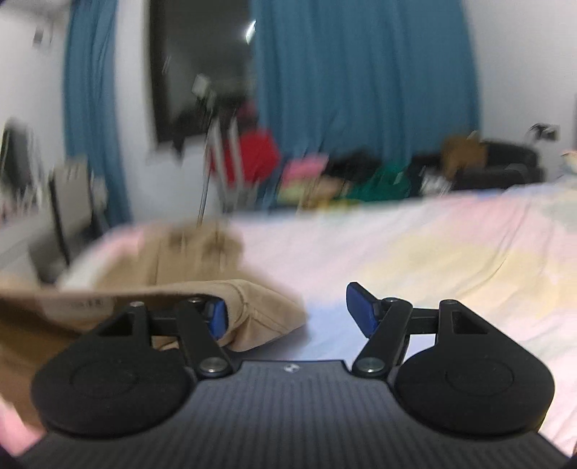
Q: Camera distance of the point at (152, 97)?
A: Approx. 1.59 metres
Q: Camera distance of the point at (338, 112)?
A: Approx. 1.57 metres
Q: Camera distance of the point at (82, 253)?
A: Approx. 1.25 metres
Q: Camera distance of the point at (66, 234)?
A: Approx. 1.02 metres
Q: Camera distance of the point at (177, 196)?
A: Approx. 1.73 metres
